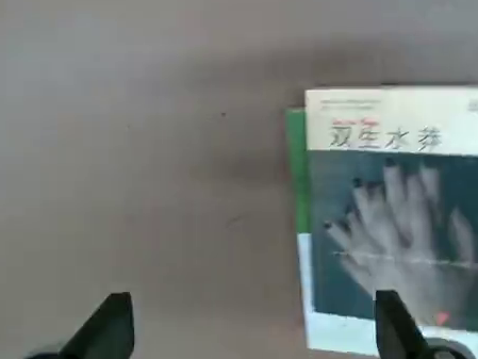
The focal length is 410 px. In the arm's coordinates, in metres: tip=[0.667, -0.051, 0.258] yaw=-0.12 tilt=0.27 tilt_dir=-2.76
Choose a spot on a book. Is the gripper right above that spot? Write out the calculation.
Book: at (414, 168)
Going straight down, the gripper lands at: (326, 157)
Error right in the image ≈ 0.071 m
Error up in the image ≈ -0.006 m
Image right, in the arm's axes = (cos(yaw), sin(yaw)) = (cos(-0.12), sin(-0.12)) = (0.993, -0.120)
Image up, in the arm's axes = (-sin(yaw), cos(yaw)) = (0.120, 0.993)
Move = error right × image right + error up × image up = 0.071 × (0.993, -0.120) + (-0.006) × (0.120, 0.993) = (0.070, -0.014) m
New position = tip + move = (0.667, -0.051) + (0.070, -0.014) = (0.737, -0.065) m
Length of the move = √(0.070² + (-0.014)²) = 0.071 m
Lined up (within 0.02 m)? 0.071 ≥ 0.02, so no
